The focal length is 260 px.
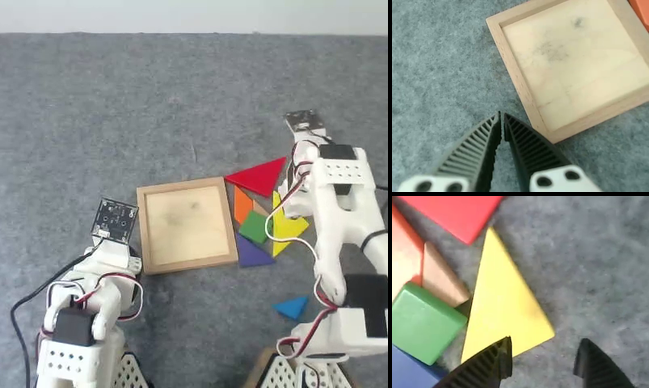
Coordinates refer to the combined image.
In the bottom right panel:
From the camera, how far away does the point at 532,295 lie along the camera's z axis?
147mm

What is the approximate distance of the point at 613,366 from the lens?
0.338 ft

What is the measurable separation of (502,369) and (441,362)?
0.070 m

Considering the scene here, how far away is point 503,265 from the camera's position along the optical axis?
0.458ft

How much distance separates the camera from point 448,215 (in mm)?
130

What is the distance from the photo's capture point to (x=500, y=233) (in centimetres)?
13.6

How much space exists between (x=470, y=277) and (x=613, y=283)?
0.079 metres

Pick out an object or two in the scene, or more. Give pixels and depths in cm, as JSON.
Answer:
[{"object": "green square", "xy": [420, 322], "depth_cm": 14.3}]

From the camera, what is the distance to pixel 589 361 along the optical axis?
0.348 feet

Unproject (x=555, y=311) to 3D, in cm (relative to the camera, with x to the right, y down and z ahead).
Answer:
(2.0, 1.1, 15.0)

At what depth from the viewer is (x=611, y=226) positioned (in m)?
0.132

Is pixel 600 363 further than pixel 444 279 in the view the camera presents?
No

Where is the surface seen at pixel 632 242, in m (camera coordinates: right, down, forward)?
(0.058, -0.026, 0.135)

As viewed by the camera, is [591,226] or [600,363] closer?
[600,363]

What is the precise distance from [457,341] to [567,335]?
2.70 inches

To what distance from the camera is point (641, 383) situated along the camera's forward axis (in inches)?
6.58

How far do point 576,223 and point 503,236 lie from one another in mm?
38
